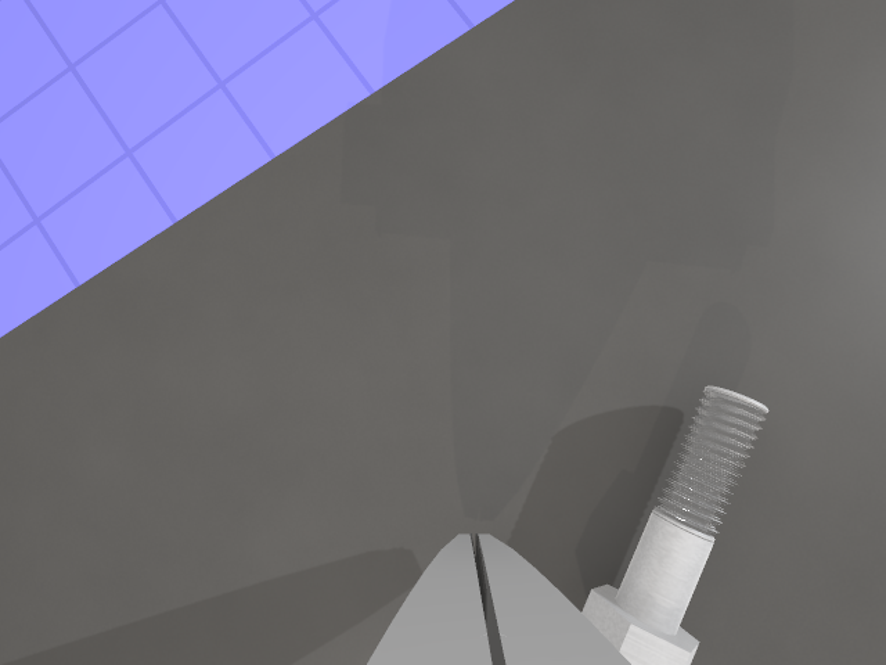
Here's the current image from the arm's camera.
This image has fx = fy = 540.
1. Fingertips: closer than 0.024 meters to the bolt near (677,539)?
no
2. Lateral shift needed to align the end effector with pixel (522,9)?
0.017 meters right
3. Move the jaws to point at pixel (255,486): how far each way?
0.064 meters left / 0.011 meters up
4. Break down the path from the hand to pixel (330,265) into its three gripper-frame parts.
0.042 meters left / 0.076 meters up / 0.029 meters forward
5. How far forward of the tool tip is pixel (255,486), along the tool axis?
roughly 0.017 meters
